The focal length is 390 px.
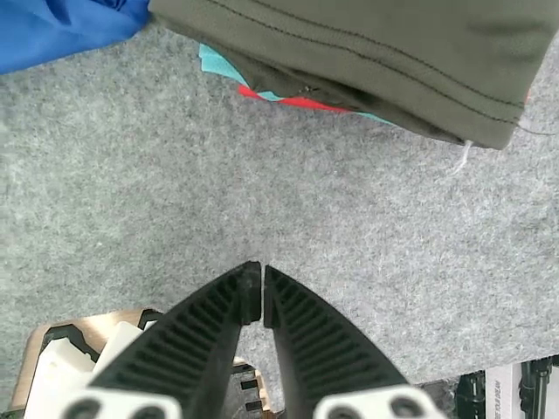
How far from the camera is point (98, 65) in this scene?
194 millimetres

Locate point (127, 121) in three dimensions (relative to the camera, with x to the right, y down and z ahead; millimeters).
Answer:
(-82, -45, 203)

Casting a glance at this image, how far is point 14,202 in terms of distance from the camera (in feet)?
0.680

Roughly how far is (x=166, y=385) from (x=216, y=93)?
6.16 inches

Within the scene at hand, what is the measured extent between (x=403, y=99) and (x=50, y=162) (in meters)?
0.176

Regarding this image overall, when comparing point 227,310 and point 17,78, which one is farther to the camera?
point 17,78

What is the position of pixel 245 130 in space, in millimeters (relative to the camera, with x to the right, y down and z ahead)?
(-23, -43, 211)

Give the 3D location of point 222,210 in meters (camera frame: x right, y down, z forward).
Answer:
(-0.037, 0.000, 0.221)

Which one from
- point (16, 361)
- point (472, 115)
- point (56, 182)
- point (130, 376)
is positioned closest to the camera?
point (130, 376)

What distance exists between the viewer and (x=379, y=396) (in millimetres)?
76

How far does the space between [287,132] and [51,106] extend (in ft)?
0.391

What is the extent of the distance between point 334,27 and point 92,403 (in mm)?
138

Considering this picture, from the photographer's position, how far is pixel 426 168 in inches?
9.03

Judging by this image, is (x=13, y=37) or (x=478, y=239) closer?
(x=13, y=37)

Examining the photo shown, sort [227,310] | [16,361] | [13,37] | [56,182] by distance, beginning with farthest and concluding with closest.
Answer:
[16,361] > [56,182] > [13,37] > [227,310]

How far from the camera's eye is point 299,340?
9.8 cm

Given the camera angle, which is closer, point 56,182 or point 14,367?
point 56,182

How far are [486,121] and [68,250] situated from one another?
8.46 inches

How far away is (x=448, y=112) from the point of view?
5.97 inches

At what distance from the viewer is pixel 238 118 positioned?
0.209m

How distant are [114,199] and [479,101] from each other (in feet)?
0.593

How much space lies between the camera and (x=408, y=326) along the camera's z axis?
0.841ft

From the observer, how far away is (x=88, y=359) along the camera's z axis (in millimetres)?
231
